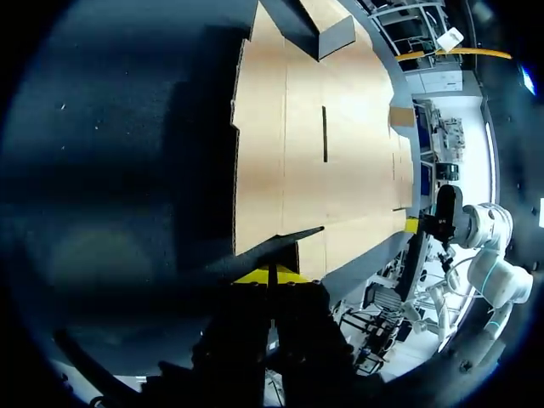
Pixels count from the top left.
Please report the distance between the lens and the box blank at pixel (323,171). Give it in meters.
Approx. 0.121 m.
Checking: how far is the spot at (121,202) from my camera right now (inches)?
Approx. 2.2 in.
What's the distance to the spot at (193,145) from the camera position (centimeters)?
Approx. 7.4 cm.
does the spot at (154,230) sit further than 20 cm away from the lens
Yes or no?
No.
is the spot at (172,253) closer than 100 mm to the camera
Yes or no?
Yes.
